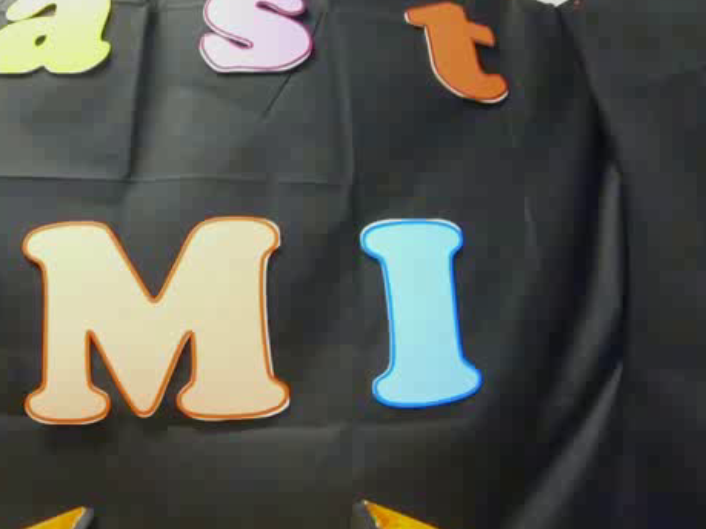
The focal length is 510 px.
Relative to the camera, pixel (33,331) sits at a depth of 55.0 cm.
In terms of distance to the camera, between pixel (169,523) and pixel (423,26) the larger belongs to pixel (423,26).
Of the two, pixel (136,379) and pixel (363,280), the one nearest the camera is pixel (136,379).
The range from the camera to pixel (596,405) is 75.6 cm.
